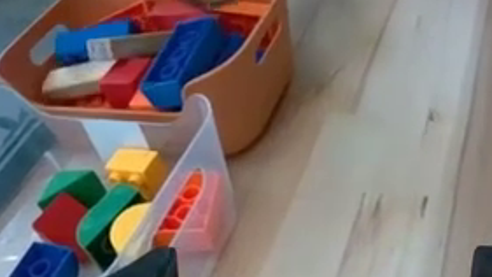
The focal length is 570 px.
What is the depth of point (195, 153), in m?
0.301
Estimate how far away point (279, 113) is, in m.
0.423
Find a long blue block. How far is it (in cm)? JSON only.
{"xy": [186, 58], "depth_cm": 36.8}
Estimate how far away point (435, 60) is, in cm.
42.2
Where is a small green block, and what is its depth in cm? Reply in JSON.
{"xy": [93, 235], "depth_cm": 33.0}
